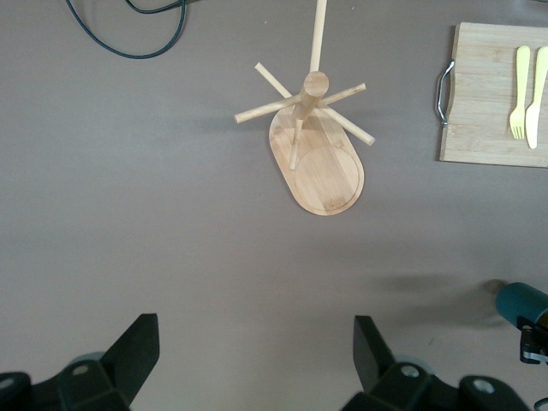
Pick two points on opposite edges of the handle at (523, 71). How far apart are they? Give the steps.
True size ≈ 10.1 cm
Opposite edges: (523, 45), (523, 105)
Size in the image = 105 - 45 = 60 px
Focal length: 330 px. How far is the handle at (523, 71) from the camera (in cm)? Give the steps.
Depth = focal length × true size / size in the image = 330 × 10.1 / 60 = 55.5 cm
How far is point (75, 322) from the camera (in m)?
0.653
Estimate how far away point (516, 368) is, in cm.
67.8
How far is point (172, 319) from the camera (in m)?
0.655
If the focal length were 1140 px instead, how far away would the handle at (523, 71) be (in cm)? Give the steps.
Depth = focal length × true size / size in the image = 1140 × 10.1 / 60 = 191.9 cm
